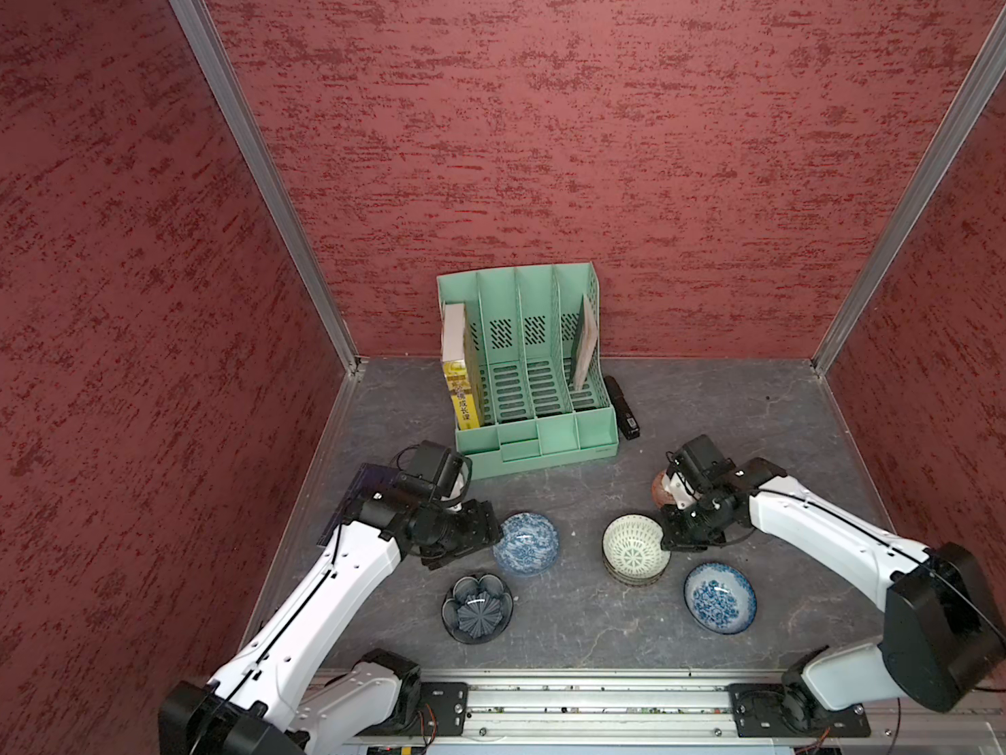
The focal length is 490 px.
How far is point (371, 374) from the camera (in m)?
1.207
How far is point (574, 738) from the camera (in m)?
0.740
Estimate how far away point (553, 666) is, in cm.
80.1
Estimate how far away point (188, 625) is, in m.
0.744
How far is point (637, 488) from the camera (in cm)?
100.4
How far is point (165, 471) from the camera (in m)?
0.692
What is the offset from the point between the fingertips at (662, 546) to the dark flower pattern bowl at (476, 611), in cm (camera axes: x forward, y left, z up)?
-1.1, 31.9, -10.7
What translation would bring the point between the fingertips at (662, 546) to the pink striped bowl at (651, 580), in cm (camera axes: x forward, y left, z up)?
-3.0, 2.5, -4.8
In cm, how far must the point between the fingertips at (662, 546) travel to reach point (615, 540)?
8.2
